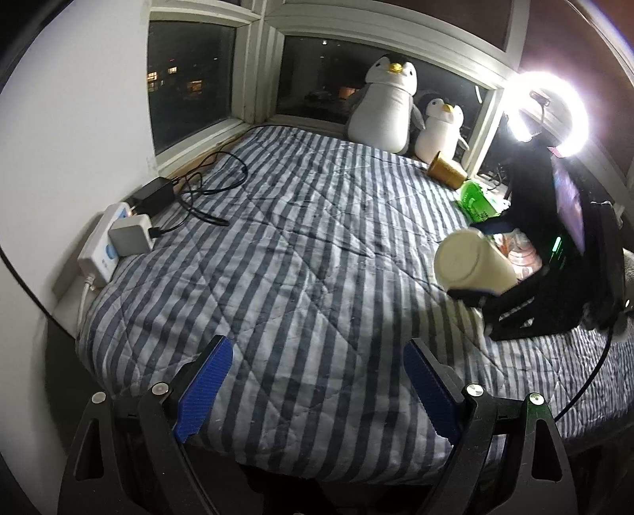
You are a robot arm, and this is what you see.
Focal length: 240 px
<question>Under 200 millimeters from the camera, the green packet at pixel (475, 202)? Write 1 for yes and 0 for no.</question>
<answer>0</answer>
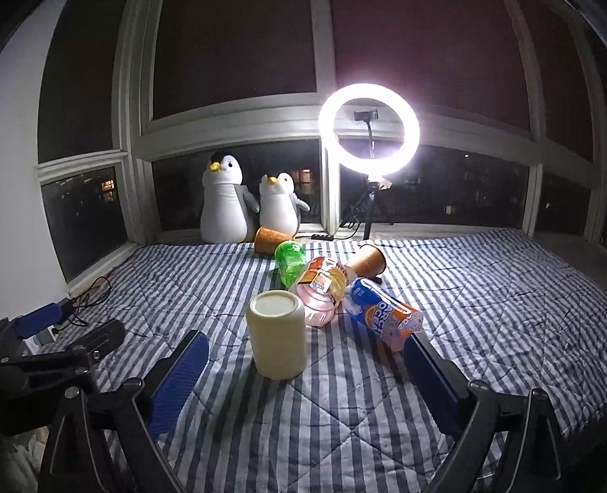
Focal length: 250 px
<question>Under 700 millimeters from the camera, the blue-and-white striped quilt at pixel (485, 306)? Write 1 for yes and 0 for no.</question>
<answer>1</answer>
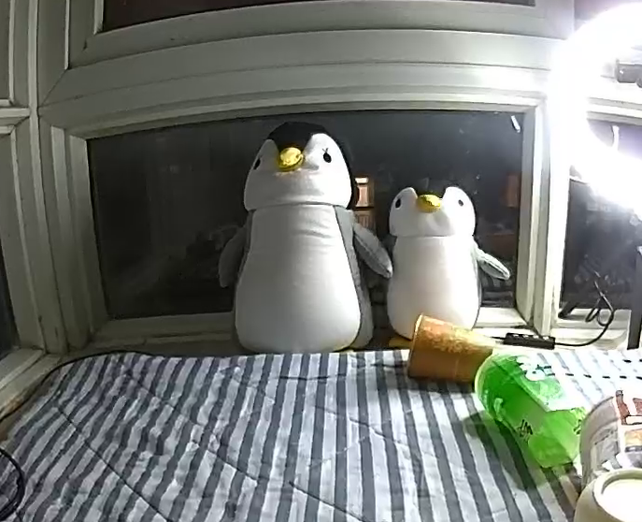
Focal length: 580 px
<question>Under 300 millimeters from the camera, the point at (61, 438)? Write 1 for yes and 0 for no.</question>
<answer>0</answer>
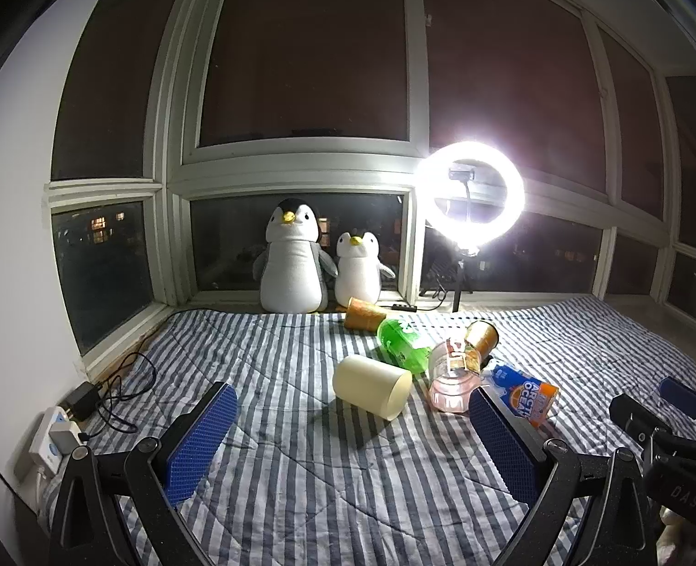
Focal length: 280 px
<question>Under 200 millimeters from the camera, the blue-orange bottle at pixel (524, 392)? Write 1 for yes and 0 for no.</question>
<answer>0</answer>
